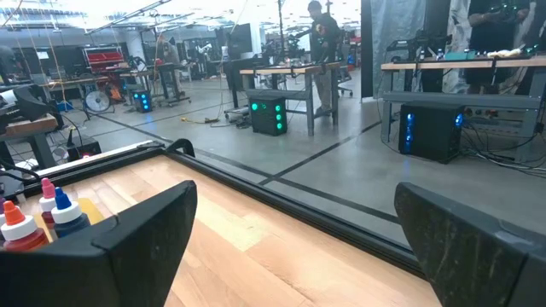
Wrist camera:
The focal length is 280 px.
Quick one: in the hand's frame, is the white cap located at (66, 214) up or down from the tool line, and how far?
down: 4.9 inches

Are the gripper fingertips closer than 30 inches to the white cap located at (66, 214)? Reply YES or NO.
YES

